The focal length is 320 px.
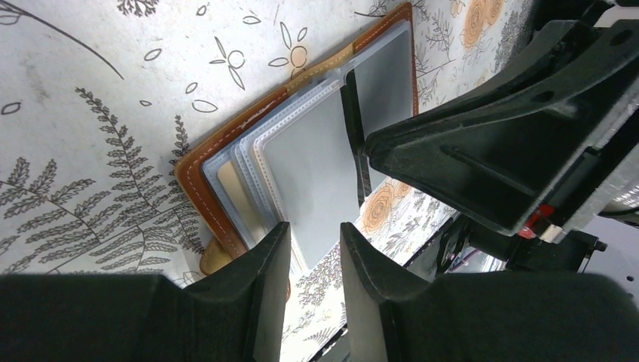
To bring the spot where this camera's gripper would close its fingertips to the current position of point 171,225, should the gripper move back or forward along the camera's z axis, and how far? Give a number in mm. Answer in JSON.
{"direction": "back", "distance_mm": 26}

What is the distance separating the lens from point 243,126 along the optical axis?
128mm

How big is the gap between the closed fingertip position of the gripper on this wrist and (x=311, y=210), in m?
0.02

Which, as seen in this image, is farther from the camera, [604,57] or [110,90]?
[604,57]

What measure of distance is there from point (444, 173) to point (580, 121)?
6.0 cm

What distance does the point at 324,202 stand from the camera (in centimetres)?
17.5

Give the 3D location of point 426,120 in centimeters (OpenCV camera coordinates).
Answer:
(5.2, -3.2, 16.1)

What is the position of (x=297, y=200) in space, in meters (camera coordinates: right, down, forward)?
(-0.012, 0.008, 0.158)

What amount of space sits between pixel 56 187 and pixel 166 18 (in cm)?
5.9

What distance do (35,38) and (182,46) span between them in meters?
0.04

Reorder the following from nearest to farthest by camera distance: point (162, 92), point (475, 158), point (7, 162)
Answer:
point (7, 162), point (162, 92), point (475, 158)

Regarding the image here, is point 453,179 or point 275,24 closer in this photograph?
point 275,24

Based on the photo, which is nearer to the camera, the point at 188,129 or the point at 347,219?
the point at 188,129

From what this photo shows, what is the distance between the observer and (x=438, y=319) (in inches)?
1.43

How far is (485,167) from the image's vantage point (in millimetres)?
154

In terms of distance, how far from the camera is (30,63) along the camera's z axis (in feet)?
0.26

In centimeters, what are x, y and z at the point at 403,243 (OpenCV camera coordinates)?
(8.2, 5.9, 32.3)

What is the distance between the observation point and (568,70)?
137 mm

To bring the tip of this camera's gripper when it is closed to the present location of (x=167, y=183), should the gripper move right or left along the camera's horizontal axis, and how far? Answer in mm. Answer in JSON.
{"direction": "left", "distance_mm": 53}

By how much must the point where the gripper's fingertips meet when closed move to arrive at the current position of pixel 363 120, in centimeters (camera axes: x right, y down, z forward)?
(2.5, -5.3, 2.6)

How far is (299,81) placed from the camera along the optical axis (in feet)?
0.47

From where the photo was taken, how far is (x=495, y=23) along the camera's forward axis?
29.4 centimetres

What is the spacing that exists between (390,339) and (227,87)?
10.1 cm

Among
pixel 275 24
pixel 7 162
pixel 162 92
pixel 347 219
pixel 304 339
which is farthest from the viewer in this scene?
pixel 304 339

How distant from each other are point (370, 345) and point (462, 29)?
259mm

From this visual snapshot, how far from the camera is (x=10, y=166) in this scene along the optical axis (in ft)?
0.27

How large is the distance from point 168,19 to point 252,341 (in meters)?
0.09
